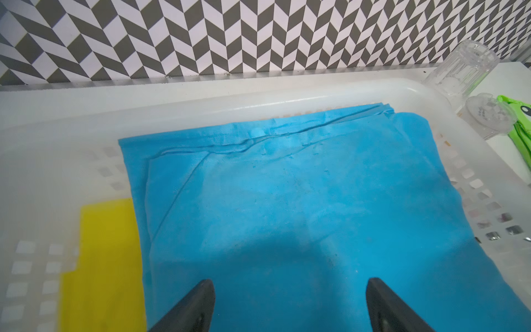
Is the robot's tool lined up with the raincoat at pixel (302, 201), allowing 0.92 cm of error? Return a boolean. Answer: False
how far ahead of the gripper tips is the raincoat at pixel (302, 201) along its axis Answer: 0.056 m
